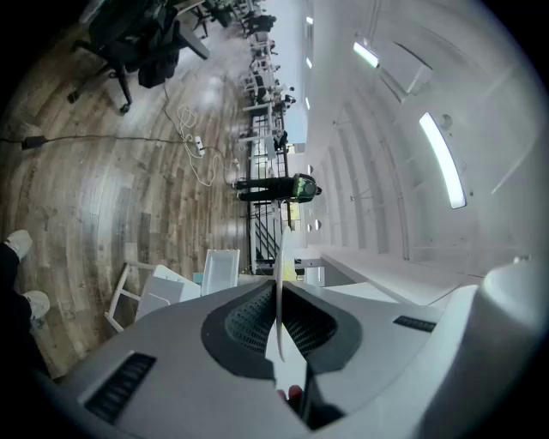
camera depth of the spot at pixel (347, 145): 4.14 metres.
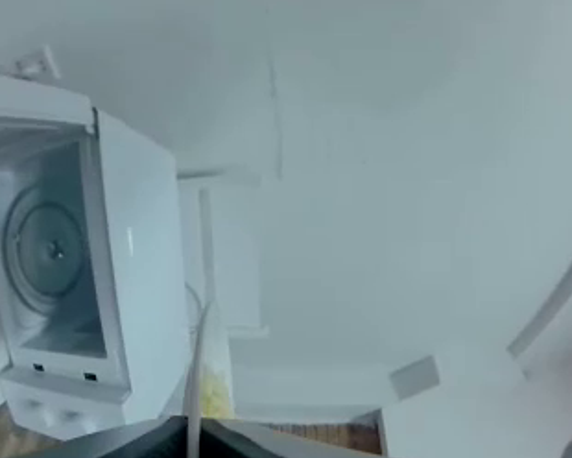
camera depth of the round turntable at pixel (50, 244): 0.39 metres.
